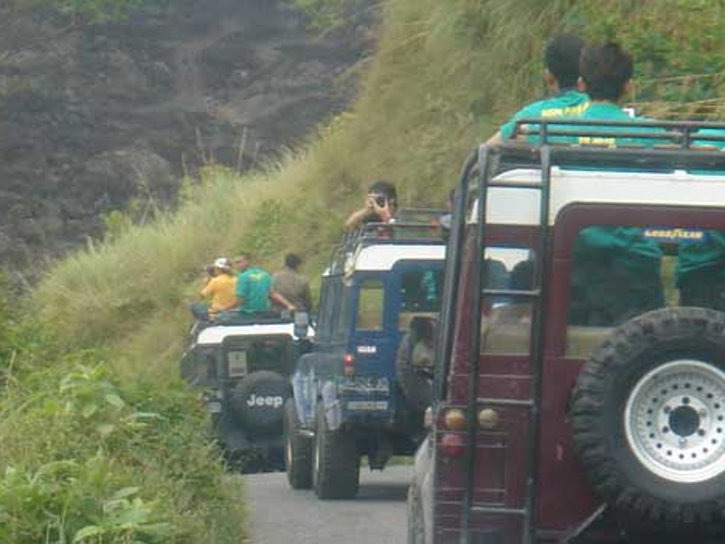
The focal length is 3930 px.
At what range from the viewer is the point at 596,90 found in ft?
59.2

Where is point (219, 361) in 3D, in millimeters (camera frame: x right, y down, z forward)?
(-1359, 850, 37351)

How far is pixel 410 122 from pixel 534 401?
33.8 meters

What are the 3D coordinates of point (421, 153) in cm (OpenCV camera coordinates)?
(69, -139, 4610)

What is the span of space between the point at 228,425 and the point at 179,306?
75.2 feet

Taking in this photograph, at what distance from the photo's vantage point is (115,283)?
62.2 metres

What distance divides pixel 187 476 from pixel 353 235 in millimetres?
6620

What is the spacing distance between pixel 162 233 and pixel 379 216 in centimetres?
3302

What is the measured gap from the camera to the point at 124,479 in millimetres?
19271

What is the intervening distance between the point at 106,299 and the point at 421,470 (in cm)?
4385

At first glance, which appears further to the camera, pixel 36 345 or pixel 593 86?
pixel 36 345

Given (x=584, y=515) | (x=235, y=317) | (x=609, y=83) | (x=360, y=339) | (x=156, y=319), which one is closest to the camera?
(x=584, y=515)

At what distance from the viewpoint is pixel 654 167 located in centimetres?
1513

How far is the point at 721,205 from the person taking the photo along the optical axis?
46.8ft

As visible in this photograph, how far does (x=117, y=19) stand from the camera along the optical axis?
244ft

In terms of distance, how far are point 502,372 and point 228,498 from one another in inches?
384

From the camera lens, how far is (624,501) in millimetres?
13344

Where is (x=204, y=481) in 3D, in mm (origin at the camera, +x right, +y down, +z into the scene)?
(-931, 1228, 23061)

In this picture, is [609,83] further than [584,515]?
Yes

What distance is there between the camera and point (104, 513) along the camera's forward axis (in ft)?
53.7

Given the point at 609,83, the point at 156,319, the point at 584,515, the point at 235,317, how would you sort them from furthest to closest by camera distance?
1. the point at 156,319
2. the point at 235,317
3. the point at 609,83
4. the point at 584,515

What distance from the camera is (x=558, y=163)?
15029 mm

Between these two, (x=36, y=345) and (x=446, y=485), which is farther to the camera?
(x=36, y=345)
